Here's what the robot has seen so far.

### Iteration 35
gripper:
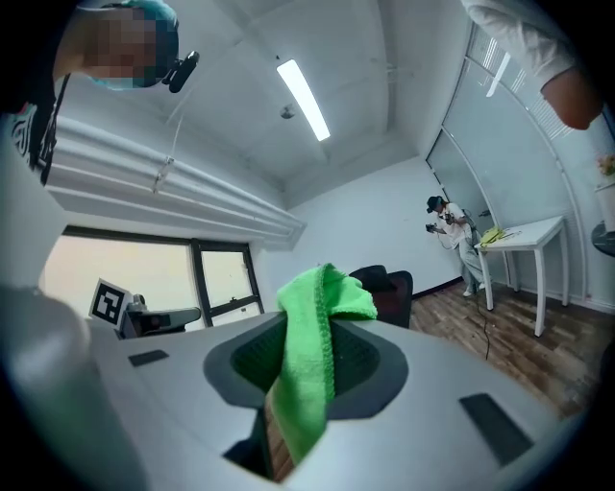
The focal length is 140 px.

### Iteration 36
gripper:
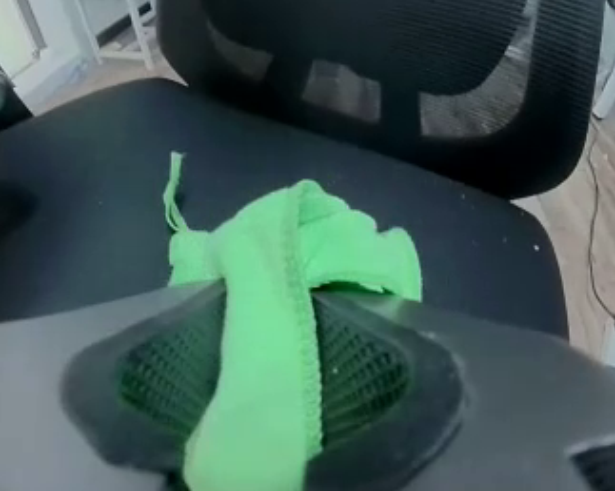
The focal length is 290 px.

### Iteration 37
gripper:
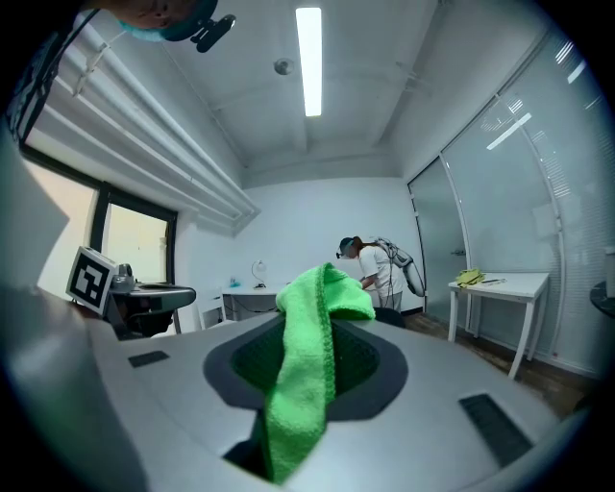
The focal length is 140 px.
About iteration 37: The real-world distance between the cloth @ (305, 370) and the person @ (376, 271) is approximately 1.42 metres.
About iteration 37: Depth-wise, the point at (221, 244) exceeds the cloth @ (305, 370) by 1.97 metres.
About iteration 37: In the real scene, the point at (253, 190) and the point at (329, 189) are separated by 1.39 metres, point to point.
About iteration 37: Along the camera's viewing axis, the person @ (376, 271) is 1.31 metres out.
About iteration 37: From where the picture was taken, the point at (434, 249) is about 1.87 metres away.
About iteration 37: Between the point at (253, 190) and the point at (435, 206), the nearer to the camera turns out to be the point at (435, 206).
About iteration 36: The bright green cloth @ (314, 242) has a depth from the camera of 0.11 metres.
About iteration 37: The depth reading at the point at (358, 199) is 2.36 metres.
